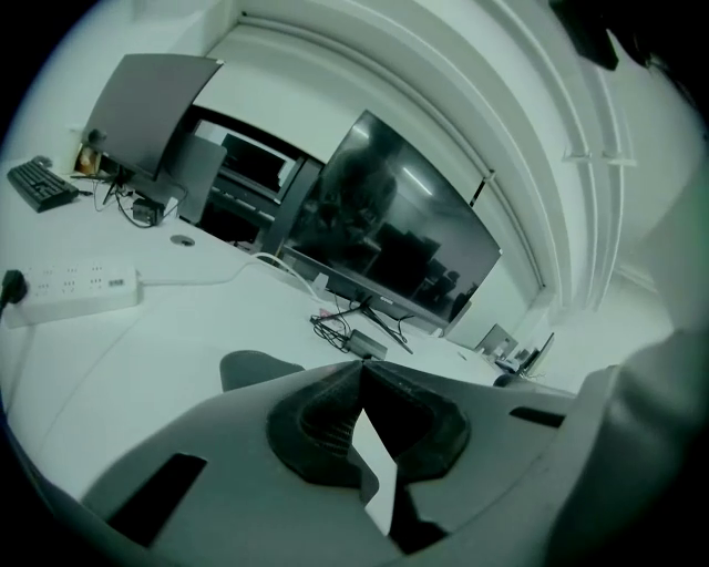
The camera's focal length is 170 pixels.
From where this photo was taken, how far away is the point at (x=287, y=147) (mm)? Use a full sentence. The point at (x=287, y=147) lies at roughly 589 mm from the camera.
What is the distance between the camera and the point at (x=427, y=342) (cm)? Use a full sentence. The point at (x=427, y=342) has a depth from the camera of 64.3 cm.
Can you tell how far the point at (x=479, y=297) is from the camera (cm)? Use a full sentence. The depth of the point at (x=479, y=297) is 114.5 cm.
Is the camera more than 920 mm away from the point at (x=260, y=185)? No.
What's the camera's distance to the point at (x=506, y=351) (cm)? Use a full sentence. The range from the camera to the point at (x=506, y=351) is 93.7 cm.
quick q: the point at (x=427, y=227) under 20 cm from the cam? No.
